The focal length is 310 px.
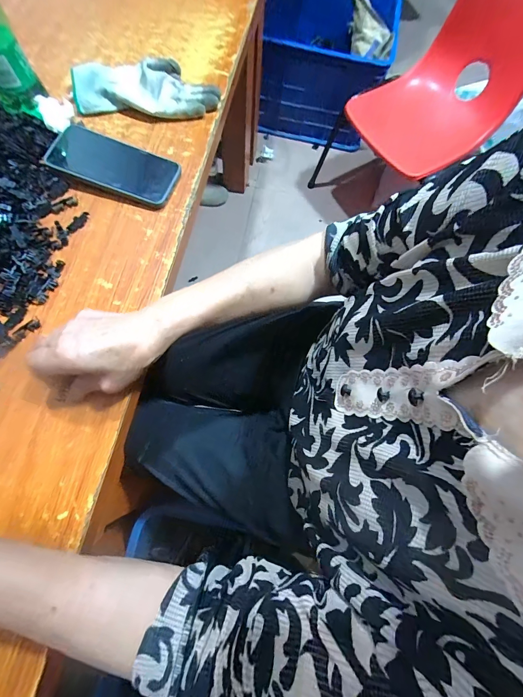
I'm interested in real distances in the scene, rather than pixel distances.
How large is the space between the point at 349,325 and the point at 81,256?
34.1 cm

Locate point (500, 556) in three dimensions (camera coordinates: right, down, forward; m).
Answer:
(0.112, 0.097, 0.143)

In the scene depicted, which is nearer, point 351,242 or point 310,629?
point 310,629

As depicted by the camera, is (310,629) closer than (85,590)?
Yes

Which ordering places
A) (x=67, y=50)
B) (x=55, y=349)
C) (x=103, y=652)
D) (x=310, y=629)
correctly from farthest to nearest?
(x=67, y=50) → (x=55, y=349) → (x=103, y=652) → (x=310, y=629)

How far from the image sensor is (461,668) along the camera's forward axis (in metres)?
0.135

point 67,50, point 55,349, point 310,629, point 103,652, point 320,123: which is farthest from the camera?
point 320,123

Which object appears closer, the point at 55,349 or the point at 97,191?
the point at 55,349

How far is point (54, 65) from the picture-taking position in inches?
19.60

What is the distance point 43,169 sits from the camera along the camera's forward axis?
41.5cm

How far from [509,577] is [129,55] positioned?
0.769 m

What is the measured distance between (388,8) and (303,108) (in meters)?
0.677

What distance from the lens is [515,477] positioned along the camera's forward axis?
0.427 feet

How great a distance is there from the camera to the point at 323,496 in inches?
10.34

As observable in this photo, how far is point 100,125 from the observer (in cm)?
45.9

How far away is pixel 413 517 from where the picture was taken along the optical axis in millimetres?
190

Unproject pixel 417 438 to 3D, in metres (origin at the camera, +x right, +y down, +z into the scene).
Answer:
(0.106, 0.062, 0.209)

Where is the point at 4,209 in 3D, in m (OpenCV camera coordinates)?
(-0.313, -0.169, 0.372)

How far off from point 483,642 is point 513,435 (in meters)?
0.095

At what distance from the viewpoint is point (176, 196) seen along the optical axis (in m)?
0.430

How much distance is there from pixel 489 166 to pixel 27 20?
0.785 m

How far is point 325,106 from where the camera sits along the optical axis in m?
1.266
